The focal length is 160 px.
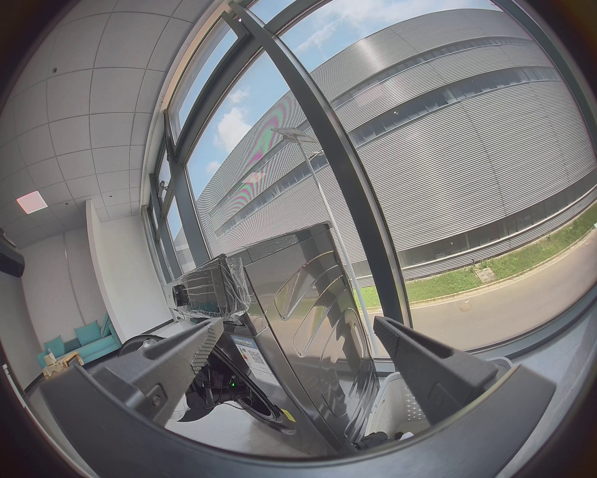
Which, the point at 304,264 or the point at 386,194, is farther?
the point at 386,194

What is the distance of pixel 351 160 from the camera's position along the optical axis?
0.446 metres

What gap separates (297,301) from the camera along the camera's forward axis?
0.931ft

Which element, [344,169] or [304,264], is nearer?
[304,264]

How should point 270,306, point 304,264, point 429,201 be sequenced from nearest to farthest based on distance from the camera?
point 270,306, point 304,264, point 429,201

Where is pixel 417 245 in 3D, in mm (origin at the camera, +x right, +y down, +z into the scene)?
(417, 27, 489)

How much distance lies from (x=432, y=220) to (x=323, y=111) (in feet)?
1.674

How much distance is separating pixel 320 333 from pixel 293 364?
0.091 m

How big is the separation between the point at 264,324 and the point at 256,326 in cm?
1.5

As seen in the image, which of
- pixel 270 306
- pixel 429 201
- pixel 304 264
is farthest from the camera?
pixel 429 201

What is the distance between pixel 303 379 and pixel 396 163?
2.157 ft

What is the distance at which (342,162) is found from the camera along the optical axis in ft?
1.490

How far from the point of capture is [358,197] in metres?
0.450

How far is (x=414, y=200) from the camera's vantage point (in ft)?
1.527

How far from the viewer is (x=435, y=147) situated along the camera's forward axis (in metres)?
0.387

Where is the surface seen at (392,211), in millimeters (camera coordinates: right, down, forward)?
(327, -93, 512)

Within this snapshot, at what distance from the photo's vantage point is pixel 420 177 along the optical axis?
438 mm

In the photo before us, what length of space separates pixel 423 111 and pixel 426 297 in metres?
0.671

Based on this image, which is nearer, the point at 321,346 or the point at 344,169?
the point at 321,346

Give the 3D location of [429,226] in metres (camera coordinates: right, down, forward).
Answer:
(0.440, -0.039, 0.454)

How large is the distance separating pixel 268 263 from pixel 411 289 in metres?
0.573

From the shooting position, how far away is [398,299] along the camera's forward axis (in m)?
0.431

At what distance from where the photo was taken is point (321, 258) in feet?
1.255
